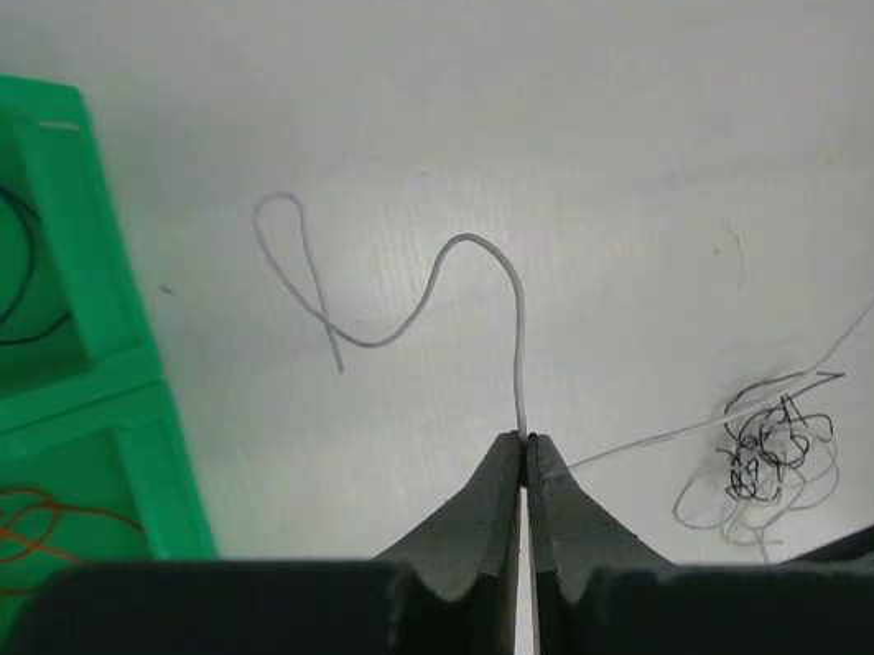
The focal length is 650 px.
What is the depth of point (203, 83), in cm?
28.7
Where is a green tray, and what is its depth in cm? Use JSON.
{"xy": [101, 354], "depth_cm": 25.4}
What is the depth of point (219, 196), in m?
0.298
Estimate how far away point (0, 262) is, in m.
0.271
